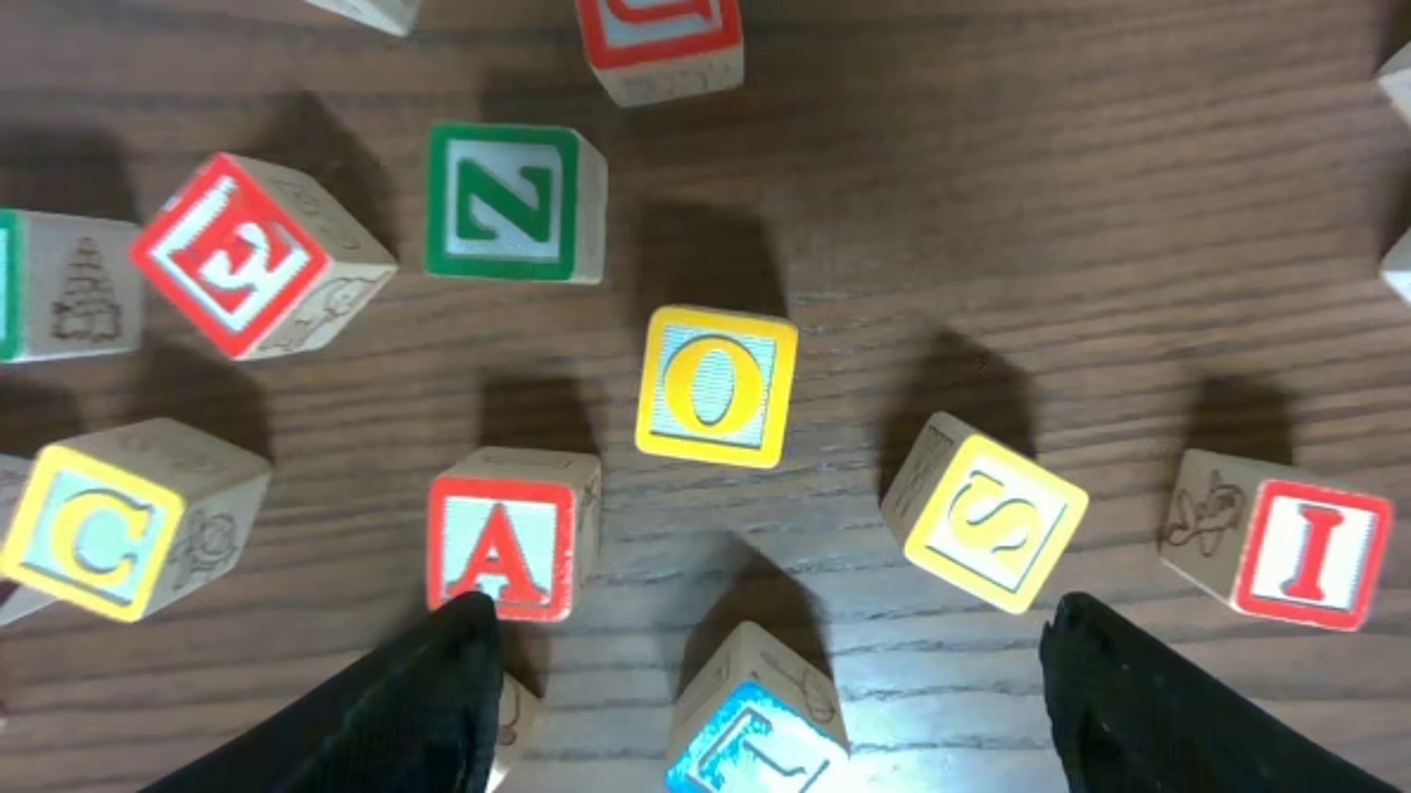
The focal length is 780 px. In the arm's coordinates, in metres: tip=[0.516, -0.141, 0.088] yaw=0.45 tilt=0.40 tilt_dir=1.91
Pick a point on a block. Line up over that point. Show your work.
Block: pixel (255, 255)
Spot straight below the gripper: (745, 482)
Offset right in the picture ≈ -0.096 m
Offset up in the picture ≈ 0.051 m
Picture right, in the arm's axes = (cos(yaw), sin(yaw)) = (cos(0.45), sin(0.45)) = (0.900, 0.435)
Picture up, in the arm's axes = (-sin(yaw), cos(yaw)) = (-0.435, 0.900)
Move = offset right × picture right + offset up × picture up = -0.096 × (0.900, 0.435) + 0.051 × (-0.435, 0.900) = (-0.109, 0.004) m
Goal = tip + move = (0.516, -0.141) + (-0.109, 0.004) = (0.407, -0.137) m
Length of the move = √((-0.109)² + 0.004²) = 0.109 m
Lined up before the move (within 0.02 m)? 0.109 ≥ 0.02, so no
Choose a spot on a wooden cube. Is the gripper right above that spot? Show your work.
Wooden cube: pixel (756, 725)
Spot straight below the gripper: (745, 482)
Offset right in the picture ≈ 0.002 m
Offset up in the picture ≈ -0.046 m
Picture right, in the arm's axes = (cos(yaw), sin(yaw)) = (cos(0.45), sin(0.45)) = (0.900, 0.435)
Picture up, in the arm's axes = (-sin(yaw), cos(yaw)) = (-0.435, 0.900)
Move = offset right × picture right + offset up × picture up = 0.002 × (0.900, 0.435) + (-0.046) × (-0.435, 0.900) = (0.022, -0.041) m
Goal = tip + move = (0.516, -0.141) + (0.022, -0.041) = (0.538, -0.182) m
Length of the move = √(0.022² + (-0.041)²) = 0.047 m
Lined up (within 0.02 m)? 0.047 ≥ 0.02, so no
